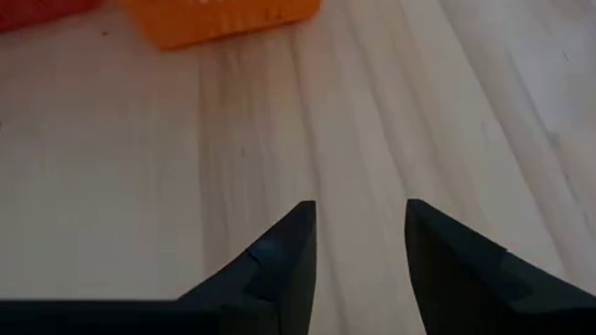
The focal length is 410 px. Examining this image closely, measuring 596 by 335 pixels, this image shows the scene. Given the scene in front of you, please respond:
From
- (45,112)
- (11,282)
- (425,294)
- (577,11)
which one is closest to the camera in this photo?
(425,294)

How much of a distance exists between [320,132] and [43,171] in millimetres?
124

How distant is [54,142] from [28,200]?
0.093 ft

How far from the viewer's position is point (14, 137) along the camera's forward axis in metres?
0.192

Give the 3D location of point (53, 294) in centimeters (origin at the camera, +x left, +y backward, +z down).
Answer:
(9.3, -16.1, 4.8)

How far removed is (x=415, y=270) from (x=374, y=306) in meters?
0.068

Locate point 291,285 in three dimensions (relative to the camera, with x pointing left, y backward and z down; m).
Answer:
(0.001, -0.069, 0.020)

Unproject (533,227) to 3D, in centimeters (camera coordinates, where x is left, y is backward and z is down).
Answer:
(-10.2, -16.8, 2.6)

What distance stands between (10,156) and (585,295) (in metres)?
0.216

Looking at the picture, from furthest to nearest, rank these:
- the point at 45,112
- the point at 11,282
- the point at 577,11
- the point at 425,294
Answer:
the point at 577,11 > the point at 45,112 > the point at 11,282 > the point at 425,294

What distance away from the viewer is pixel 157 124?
0.637ft

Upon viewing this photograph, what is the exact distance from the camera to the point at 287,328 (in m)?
0.068

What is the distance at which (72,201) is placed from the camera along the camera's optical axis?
17.8cm

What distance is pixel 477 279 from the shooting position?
6.4 centimetres

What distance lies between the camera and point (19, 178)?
0.600ft

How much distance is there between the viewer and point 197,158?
7.31 inches

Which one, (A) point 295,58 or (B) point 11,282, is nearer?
(B) point 11,282

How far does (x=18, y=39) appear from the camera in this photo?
0.219m

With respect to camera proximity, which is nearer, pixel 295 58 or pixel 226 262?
pixel 226 262

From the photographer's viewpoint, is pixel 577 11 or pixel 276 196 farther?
pixel 577 11

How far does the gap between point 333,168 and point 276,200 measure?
0.095ft

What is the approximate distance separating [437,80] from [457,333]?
0.513ft

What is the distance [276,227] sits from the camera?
0.087 metres
